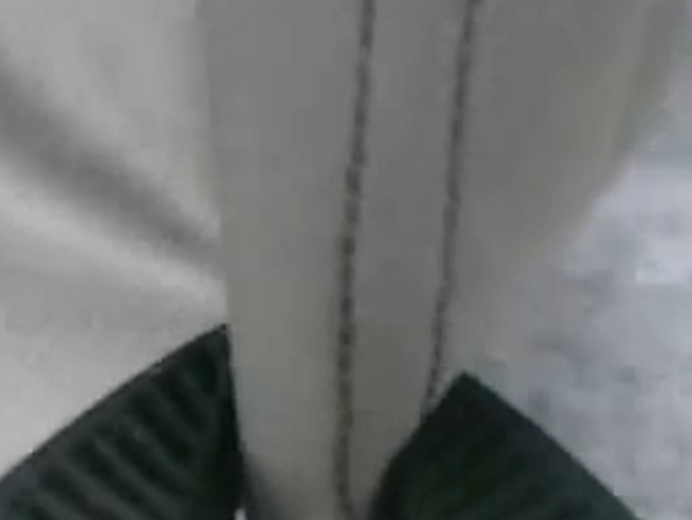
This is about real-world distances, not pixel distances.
As the crow flies, the spot at pixel (612, 200) to the spot at pixel (262, 413) is 4 centimeters.
Seen from the camera, the spot at pixel (612, 200) lies at a depth of 12 centimeters.
The spot at pixel (631, 338) is more remote from the camera than the spot at pixel (122, 462) by 3 centimeters.
The spot at pixel (647, 448) and the spot at pixel (631, 338) sit about 2 centimeters from each other.
Looking through the camera, the spot at pixel (647, 448) is about 15 centimeters away.
